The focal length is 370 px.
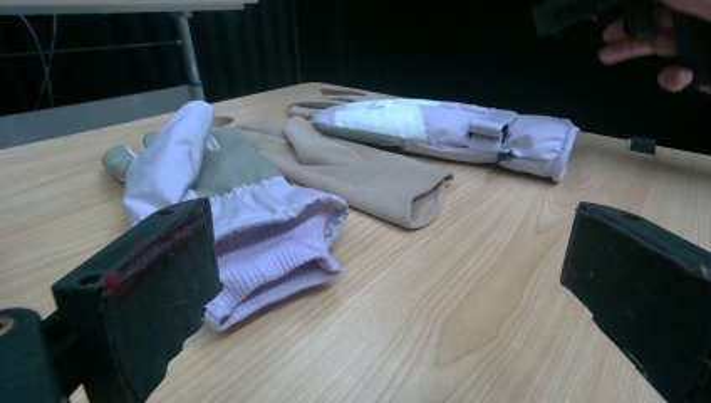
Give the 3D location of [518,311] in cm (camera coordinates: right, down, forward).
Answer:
(8.0, 5.4, 17.7)

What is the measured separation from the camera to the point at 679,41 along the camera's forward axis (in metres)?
0.277

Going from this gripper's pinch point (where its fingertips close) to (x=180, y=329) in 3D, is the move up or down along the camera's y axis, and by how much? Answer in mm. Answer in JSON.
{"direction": "down", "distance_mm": 20}

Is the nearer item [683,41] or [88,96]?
[683,41]

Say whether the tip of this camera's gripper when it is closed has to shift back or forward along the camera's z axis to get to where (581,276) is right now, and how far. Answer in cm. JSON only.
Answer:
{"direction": "back", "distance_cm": 3.2}

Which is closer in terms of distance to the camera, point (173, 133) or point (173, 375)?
point (173, 375)

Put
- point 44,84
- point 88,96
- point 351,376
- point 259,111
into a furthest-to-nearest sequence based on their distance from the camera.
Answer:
point 88,96, point 44,84, point 259,111, point 351,376

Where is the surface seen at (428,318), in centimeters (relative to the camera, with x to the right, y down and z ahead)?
(3.5, 5.6, 17.4)

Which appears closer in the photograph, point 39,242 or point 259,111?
point 39,242

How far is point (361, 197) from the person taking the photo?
27.5 centimetres

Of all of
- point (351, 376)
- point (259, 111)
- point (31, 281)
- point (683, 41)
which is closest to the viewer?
point (351, 376)

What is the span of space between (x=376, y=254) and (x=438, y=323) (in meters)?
0.060

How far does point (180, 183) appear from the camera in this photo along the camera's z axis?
225 mm

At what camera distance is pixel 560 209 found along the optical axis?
0.262 meters

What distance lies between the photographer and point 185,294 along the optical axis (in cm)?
7.9

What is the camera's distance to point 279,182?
0.738 feet

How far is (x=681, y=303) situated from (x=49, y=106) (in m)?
1.699

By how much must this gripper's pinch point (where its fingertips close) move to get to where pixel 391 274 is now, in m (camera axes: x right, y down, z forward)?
(0.010, 0.033, 0.089)

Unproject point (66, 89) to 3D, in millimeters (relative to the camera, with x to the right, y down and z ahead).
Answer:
(-1025, -397, 1278)

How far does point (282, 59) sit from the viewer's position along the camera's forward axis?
1561 millimetres

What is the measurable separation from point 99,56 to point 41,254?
4.600ft

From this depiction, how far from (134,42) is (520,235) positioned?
1.570 meters

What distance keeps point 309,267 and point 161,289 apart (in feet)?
0.380

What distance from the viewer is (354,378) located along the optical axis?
0.147 metres

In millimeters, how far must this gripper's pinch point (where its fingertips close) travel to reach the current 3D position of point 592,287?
56

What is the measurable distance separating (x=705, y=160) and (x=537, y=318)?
0.304 metres

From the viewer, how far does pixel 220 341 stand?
0.538ft
